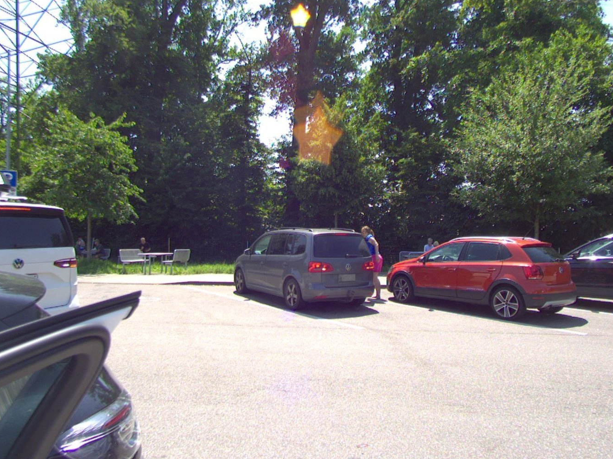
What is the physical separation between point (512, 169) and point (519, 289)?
1209 centimetres

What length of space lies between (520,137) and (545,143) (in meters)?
0.99

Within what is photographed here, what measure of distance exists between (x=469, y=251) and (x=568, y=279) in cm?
174

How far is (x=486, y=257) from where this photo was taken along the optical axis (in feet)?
28.8

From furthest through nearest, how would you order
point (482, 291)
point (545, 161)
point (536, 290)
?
point (545, 161) → point (482, 291) → point (536, 290)

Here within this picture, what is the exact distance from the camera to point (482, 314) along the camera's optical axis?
28.5ft

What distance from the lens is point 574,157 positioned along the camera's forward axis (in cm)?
1578

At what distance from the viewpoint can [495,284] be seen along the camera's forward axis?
28.0 ft

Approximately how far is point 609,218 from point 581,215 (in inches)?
65.9

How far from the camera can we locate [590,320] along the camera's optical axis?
26.7 feet

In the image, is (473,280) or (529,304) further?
(473,280)

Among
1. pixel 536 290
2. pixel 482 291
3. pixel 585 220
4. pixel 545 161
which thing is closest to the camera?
pixel 536 290

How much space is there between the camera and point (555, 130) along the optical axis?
679 inches

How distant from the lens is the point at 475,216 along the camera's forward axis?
24.0 m

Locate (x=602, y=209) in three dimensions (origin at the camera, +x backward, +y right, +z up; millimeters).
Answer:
(-17913, 12120, 740)

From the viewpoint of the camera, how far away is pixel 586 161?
15.1 m

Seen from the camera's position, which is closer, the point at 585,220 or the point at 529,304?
the point at 529,304

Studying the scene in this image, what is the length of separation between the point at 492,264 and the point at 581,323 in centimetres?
166

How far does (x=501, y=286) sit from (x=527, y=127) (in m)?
12.4

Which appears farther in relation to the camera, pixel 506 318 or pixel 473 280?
pixel 473 280

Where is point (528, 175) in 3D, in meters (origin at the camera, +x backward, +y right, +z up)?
(-18.18, 9.41, 2.04)

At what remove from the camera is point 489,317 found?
8.39 meters

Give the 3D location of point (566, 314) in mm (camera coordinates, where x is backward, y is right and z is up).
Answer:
(-8746, 5264, -1569)
